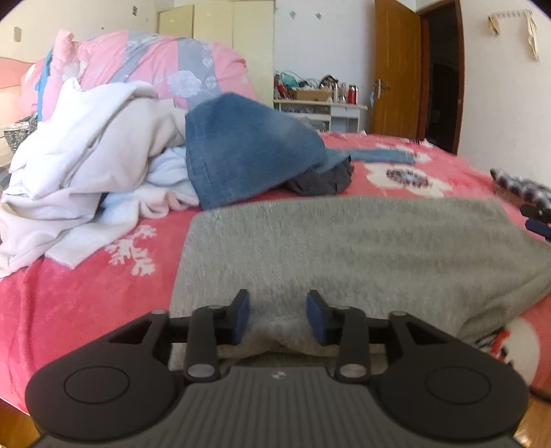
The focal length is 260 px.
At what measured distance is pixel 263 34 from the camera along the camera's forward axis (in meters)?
1.940

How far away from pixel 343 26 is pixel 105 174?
3.078m

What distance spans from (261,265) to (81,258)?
22.7 cm

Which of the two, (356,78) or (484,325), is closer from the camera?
(484,325)

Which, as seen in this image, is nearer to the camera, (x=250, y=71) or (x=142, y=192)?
(x=142, y=192)

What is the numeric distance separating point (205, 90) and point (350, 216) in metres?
0.759

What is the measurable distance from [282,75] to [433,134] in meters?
2.144

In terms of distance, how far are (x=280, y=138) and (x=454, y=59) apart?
10.015 feet

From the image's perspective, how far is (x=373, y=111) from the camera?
2.346m

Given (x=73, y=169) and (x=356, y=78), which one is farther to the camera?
(x=356, y=78)

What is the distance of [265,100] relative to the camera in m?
2.254

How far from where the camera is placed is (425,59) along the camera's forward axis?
219.6 cm

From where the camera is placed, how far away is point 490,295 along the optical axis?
14.8 centimetres

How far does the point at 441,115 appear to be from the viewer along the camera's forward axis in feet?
8.265

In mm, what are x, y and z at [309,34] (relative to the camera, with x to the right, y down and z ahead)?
(356, -2251, 2210)

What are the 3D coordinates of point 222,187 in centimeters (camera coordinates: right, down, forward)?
(-8.7, -7.6, 39.6)

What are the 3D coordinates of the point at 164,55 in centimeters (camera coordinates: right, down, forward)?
(-39.9, -63.5, 67.7)

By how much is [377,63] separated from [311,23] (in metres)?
0.897

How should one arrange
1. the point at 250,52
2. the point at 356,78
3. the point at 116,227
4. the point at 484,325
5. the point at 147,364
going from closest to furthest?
1. the point at 147,364
2. the point at 484,325
3. the point at 116,227
4. the point at 250,52
5. the point at 356,78

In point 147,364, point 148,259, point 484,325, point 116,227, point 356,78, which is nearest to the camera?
point 147,364

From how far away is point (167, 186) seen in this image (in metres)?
0.377

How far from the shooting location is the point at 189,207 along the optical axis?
0.392 meters

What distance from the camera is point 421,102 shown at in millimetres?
2500
